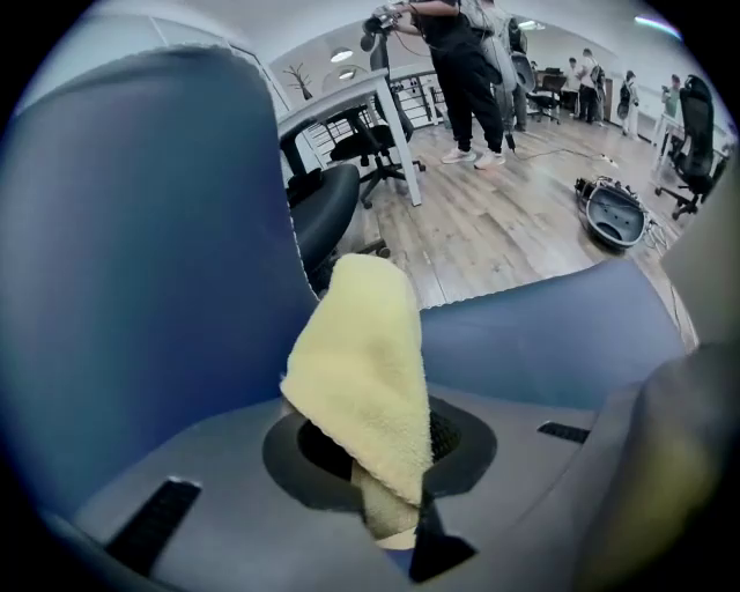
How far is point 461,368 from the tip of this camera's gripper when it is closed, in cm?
6.6

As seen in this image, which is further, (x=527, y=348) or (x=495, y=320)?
(x=495, y=320)

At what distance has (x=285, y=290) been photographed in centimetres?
9.5

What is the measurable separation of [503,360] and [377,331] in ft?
0.376

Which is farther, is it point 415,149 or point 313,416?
point 415,149

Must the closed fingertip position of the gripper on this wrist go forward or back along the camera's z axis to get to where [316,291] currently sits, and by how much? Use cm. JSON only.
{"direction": "forward", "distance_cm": 59.1}

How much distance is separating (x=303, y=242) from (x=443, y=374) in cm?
31.1

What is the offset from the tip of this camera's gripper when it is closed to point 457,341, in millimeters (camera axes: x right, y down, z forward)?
(66, -14, 27)

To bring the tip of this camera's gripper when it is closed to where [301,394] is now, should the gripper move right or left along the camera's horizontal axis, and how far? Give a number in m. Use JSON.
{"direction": "left", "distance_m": 0.038}

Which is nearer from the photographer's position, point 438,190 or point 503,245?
point 503,245

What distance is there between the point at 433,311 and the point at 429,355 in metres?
0.044

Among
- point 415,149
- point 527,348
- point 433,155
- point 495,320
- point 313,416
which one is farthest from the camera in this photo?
point 415,149

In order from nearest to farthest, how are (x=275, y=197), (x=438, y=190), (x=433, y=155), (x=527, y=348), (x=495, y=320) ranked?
(x=275, y=197)
(x=527, y=348)
(x=495, y=320)
(x=438, y=190)
(x=433, y=155)

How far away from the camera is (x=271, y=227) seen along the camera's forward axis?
3.31 inches

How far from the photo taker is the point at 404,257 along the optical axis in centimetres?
77.2

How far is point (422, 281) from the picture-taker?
66.4 centimetres

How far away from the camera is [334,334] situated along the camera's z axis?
0.080m

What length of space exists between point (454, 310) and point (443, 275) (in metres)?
0.536

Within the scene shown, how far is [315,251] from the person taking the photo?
32.2 centimetres

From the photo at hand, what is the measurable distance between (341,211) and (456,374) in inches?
15.52

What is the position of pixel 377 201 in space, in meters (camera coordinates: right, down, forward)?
(0.051, -0.657, 1.144)

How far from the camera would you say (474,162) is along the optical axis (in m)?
0.987

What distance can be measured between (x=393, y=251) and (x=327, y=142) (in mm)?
3030

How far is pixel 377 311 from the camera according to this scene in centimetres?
8.1

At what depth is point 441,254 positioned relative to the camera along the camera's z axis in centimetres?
69.9

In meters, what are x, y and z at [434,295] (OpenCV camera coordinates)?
(0.233, 0.001, 0.615)

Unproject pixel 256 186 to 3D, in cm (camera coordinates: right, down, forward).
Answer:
(-5.7, -5.5, 7.1)
